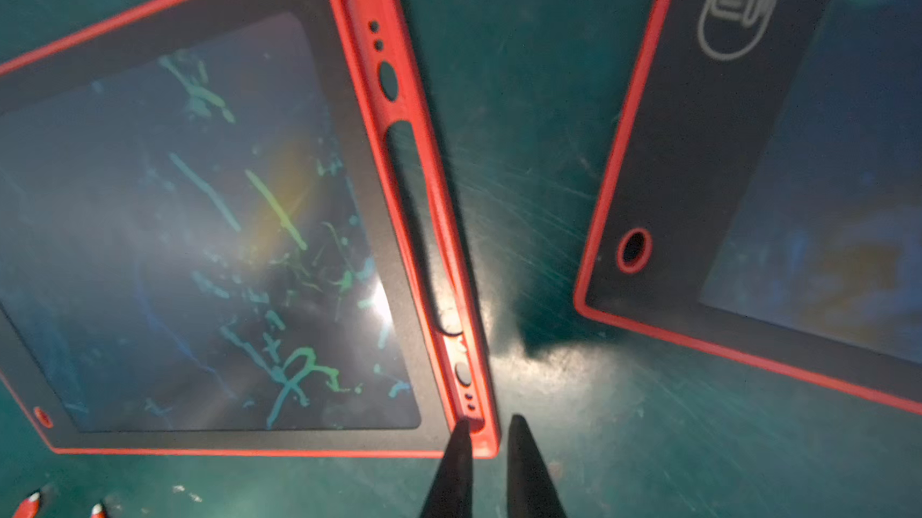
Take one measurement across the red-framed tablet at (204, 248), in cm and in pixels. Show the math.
Real size ≈ 15.1 cm
Edge pixels: (145, 4), (254, 454)
Size in the image = √((254 - 145)² + (454 - 4)²) = 463 px
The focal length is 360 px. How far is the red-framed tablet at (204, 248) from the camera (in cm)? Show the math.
Depth = focal length × real size / size in the image = 360 × 15.1 / 463 = 11.7 cm
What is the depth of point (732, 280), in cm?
9.1
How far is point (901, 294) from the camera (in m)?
0.085
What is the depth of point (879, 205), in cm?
8.0
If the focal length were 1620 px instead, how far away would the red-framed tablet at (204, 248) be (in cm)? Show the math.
Depth = focal length × real size / size in the image = 1620 × 15.1 / 463 = 52.8 cm
